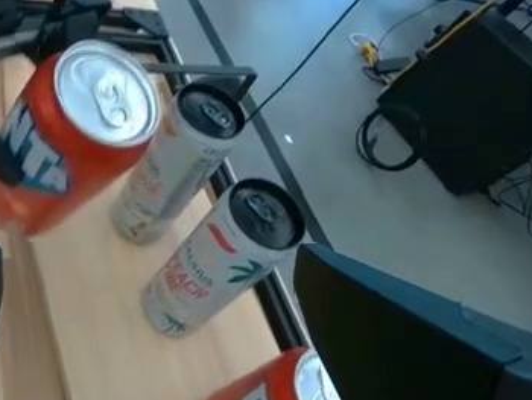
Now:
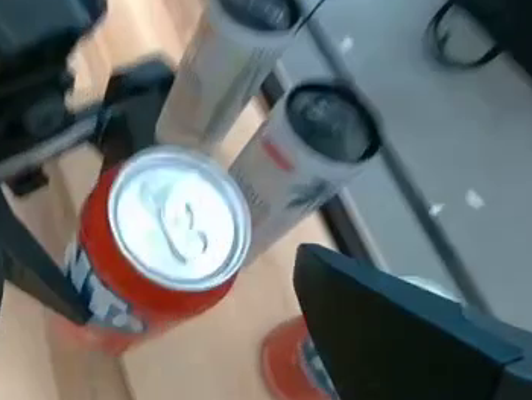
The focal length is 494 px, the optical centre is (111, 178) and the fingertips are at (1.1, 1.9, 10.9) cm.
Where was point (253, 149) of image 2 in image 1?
[201, 231]
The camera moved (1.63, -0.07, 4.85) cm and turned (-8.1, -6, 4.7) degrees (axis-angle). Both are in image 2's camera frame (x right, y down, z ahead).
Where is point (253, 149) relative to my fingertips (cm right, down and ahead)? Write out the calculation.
Same point in image 1: (201, 231)
Lens distortion: small
Without the rotation = (201, 231) rotated by (8.1, 6, -4.7) degrees = (256, 152)
Disparity in x = 256 - 253 = 3 px, too small to triangulate
Estimated depth ≈ 28.8 cm
Right of the camera = (x - centre x) · depth / focal length = (253 - 111) · 28.8 / 494 = 8.3 cm
Down from the camera = (y - centre y) · depth / focal length = (149 - 178) · 28.8 / 494 = -1.7 cm
Offset = (right, down, depth) - fingertips = (8.3, -1.7, 28.8) - (1.1, 1.9, 10.9) = (7.2, -3.6, 17.9) cm
Would the fingertips close on that exact spot? no
